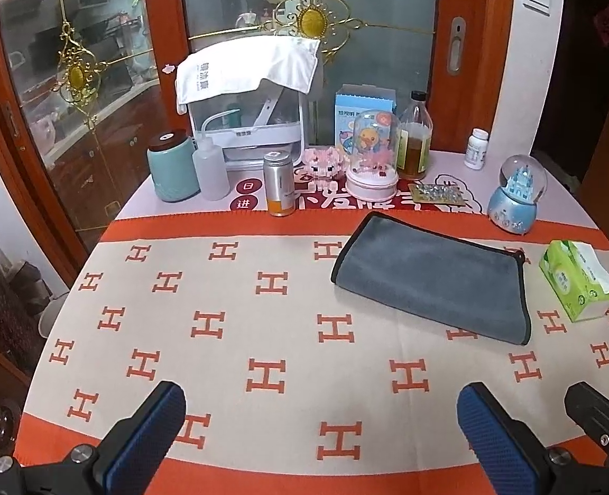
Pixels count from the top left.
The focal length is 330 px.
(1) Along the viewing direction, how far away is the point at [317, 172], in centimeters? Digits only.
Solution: 64.4
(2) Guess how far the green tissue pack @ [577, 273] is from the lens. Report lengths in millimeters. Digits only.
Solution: 388
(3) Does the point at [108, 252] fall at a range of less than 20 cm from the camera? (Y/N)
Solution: N
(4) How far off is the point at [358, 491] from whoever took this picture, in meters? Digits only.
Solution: 0.261
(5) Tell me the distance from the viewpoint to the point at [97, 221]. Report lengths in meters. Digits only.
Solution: 1.120
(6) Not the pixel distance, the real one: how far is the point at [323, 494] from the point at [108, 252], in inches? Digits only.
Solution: 22.4
